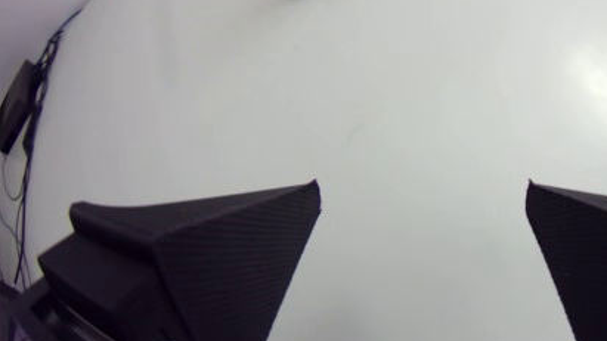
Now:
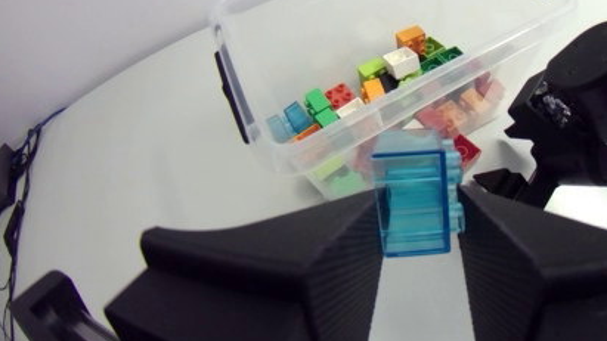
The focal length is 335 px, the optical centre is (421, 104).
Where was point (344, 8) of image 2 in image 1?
out of view
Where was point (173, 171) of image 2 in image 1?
[171, 0]
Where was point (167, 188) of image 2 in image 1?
[164, 14]
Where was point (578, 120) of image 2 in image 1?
out of view
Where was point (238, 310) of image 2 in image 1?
on the gripper
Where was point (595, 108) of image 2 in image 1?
out of view
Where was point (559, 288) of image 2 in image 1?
on the gripper
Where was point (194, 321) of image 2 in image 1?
on the gripper
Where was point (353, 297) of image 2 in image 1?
on the gripper
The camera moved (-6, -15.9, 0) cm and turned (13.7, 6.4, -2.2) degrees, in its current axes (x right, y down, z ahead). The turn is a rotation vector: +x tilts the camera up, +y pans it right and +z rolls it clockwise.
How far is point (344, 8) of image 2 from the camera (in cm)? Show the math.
In image 1: out of view, so can't triangulate
Estimated depth ~ 34.5 cm
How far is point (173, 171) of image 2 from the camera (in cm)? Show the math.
In image 1: (171, 0)
Lens distortion: too large to triangulate
Estimated depth ~ 33.2 cm
